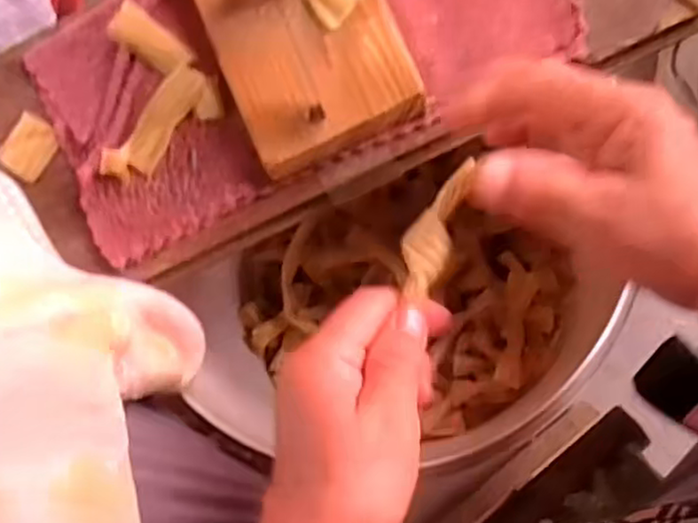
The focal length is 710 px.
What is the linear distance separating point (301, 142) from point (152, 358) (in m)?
0.13

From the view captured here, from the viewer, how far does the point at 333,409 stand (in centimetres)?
26.1

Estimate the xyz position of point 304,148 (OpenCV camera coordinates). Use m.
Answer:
(-0.022, -0.054, 0.380)

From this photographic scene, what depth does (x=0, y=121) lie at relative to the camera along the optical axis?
0.43m

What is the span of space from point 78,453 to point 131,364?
5.2 cm

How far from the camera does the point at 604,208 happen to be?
0.864ft

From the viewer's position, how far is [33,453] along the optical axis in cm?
29.8

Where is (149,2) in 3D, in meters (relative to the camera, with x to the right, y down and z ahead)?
(-0.107, -0.135, 0.423)

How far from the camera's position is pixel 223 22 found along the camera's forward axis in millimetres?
398

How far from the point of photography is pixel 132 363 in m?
0.34

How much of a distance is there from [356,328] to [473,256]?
0.902 feet

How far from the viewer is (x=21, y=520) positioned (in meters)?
0.29

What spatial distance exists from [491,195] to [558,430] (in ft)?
1.37

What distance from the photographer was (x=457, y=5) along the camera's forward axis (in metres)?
0.40

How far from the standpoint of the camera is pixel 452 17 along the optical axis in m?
0.40

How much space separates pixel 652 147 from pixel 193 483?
0.839 ft

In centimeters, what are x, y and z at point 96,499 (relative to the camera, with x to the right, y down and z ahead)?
(-11.2, 10.8, 30.6)
